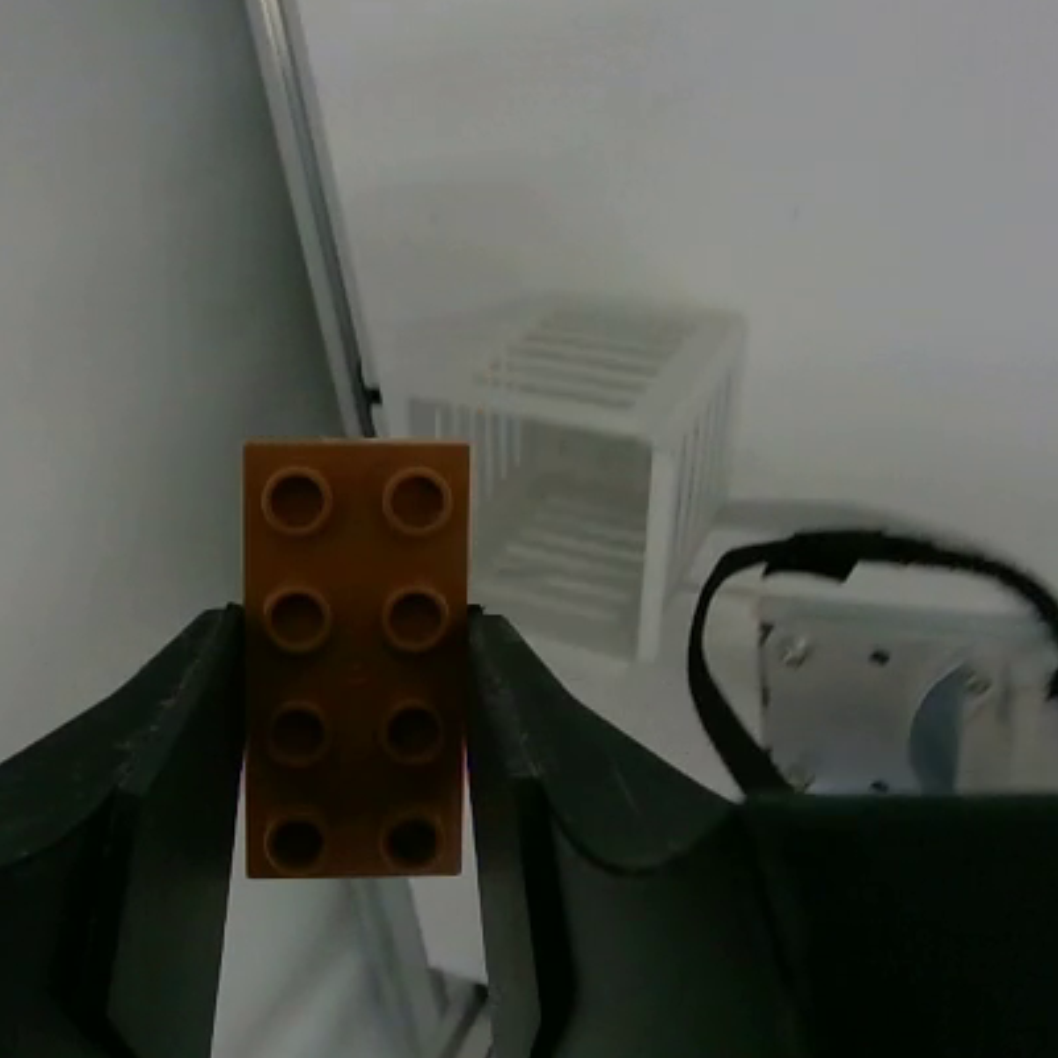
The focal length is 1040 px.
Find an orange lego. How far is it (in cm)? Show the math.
Pixel: (354, 523)
Edges: (356, 441), (356, 874)
Span in the image = 874 − 441 = 433 px
Real span ≈ 5.8 cm
Depth = focal length × real span / span in the image = 1040 × 5.8 / 433 = 13.9 cm
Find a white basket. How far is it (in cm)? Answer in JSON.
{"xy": [594, 407], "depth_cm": 28.6}
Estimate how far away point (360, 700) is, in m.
0.136
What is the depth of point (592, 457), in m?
0.403
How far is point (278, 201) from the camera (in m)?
0.528
